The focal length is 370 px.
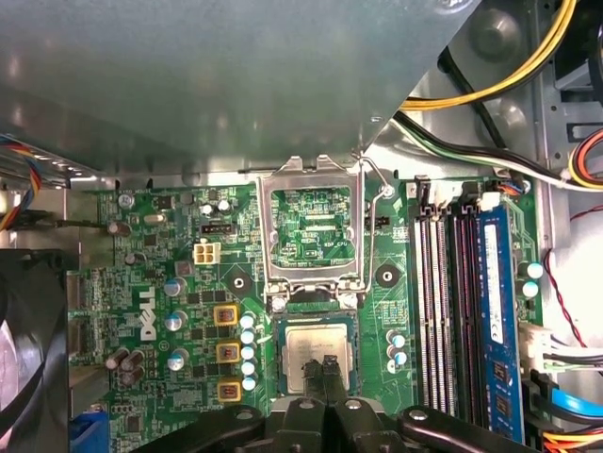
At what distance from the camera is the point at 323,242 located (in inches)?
7.54

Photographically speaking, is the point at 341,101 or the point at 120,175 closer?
the point at 341,101

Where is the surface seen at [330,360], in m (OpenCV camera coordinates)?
(0.014, 0.062, 0.178)

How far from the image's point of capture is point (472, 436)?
9.2 centimetres

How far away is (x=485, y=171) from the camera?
0.659ft

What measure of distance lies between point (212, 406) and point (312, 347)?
0.06 meters

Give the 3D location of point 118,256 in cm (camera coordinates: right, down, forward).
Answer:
(-9.3, 1.3, 18.9)

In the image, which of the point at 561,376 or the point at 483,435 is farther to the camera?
the point at 561,376

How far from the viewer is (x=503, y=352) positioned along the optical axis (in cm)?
16.7

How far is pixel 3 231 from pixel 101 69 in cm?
10.8

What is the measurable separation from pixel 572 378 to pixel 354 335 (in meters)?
0.13

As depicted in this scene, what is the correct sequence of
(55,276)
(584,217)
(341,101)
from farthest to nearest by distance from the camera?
(584,217) > (55,276) > (341,101)

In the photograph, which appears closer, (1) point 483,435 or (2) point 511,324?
(1) point 483,435

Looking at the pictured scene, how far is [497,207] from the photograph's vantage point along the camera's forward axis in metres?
0.17

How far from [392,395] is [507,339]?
0.06 m

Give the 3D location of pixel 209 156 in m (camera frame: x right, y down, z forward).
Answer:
(-0.041, -0.033, 0.164)

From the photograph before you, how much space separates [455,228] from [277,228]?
0.09 meters

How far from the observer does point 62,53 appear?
0.08 meters

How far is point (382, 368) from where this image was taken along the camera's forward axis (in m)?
0.19

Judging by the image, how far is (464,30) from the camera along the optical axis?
0.691ft

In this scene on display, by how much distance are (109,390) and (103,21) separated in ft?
0.58

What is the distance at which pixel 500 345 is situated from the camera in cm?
16.9

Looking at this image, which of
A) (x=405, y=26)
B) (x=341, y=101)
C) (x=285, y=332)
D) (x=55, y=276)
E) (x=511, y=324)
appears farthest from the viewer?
(x=285, y=332)
